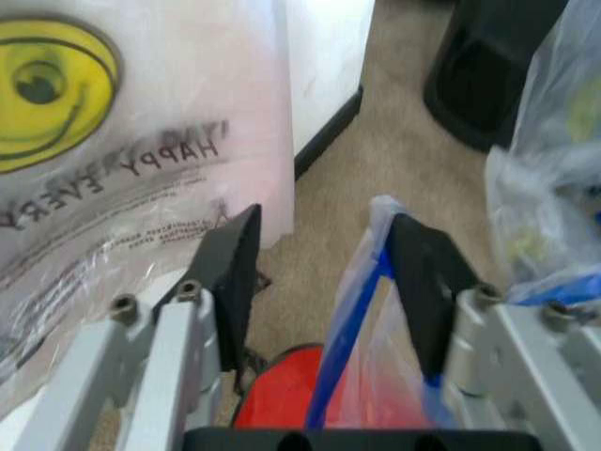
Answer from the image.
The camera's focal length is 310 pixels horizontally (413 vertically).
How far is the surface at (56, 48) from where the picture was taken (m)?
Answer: 0.169 m
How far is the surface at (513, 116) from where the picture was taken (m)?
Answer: 0.573 m
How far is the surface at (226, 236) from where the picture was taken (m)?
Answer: 0.112 m
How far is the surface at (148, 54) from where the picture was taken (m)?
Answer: 0.189 m
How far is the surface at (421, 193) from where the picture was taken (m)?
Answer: 0.637 m
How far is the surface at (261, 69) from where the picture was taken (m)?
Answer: 0.209 m
